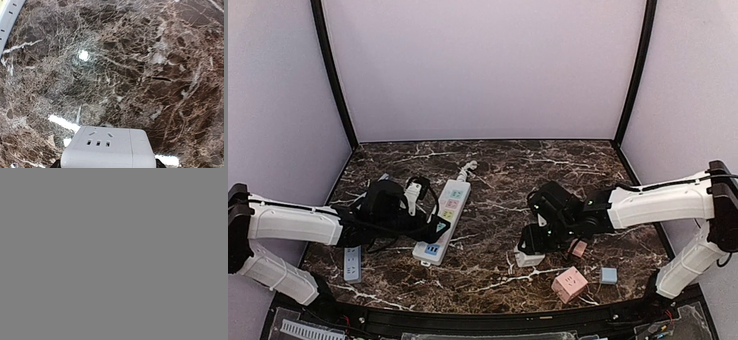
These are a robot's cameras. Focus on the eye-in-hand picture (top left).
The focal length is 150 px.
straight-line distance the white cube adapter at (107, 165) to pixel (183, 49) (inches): 4.5
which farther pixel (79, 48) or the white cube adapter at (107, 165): pixel (79, 48)
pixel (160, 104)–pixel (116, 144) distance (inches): 2.4
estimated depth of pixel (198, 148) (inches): 4.7
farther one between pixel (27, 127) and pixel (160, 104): pixel (27, 127)
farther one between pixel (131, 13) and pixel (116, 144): pixel (131, 13)
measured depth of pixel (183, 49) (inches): 5.0
